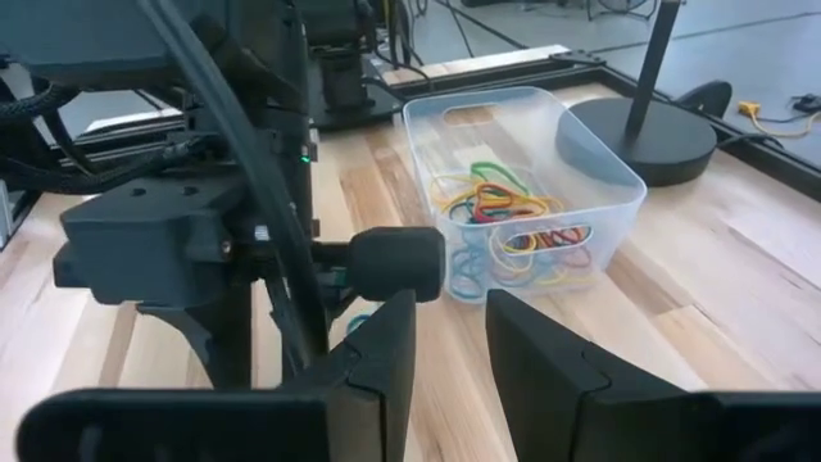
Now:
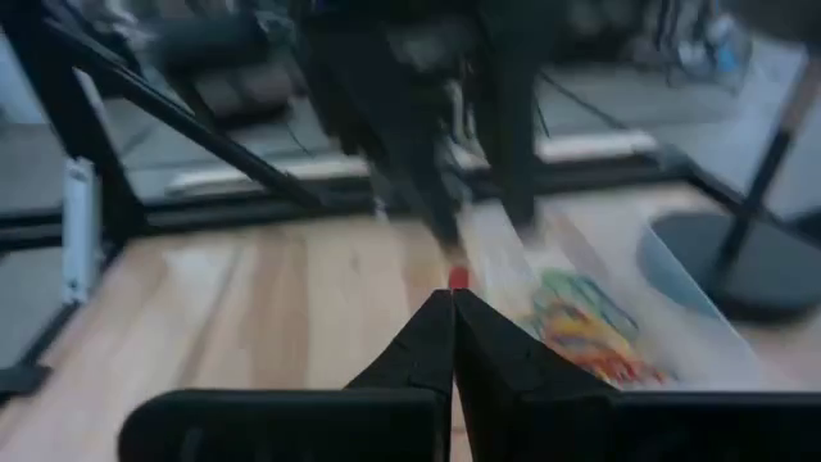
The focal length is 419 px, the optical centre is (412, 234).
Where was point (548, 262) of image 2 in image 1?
[476, 157]
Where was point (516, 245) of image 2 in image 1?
[445, 144]
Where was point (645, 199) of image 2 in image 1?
[562, 97]
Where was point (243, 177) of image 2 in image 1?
[160, 114]
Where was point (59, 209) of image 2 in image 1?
out of view
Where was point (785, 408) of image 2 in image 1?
on the gripper
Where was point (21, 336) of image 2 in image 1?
out of view
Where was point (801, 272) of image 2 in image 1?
[690, 136]
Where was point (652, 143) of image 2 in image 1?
[566, 48]
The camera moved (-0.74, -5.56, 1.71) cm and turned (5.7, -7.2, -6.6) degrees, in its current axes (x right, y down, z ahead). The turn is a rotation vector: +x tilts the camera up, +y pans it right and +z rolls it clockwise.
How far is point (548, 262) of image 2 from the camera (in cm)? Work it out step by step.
Same point in image 1: (476, 157)
Lens distortion: small
With the camera's turn undone = (476, 157) rotated by (-5.7, 7.2, 6.6) degrees = (536, 209)
Shift in y = 209 − 262 = -53 px
Pixels from centre = 209 − 234 = -25 px
Depth = (focal length × move down − pixels from centre × move ahead) / shift = (419 × (-5.56) − (-25) × 1.71) / (-53) = (-2329.64 − (-42.75)) / (-53) = -2286.89 / (-53) = 43.1 cm
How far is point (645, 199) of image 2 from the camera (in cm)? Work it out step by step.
Same point in image 1: (562, 97)
Lens distortion: small
With the camera's turn undone = (562, 97) rotated by (-5.7, 7.2, 6.6) degrees = (633, 157)
Shift in y = 157 − 199 = -42 px
Pixels from centre = 157 − 234 = -77 px
Depth = (focal length × move down − pixels from centre × move ahead) / shift = (419 × (-5.56) − (-77) × 1.71) / (-42) = (-2329.64 − (-131.67)) / (-42) = -2197.97 / (-42) = 52.3 cm
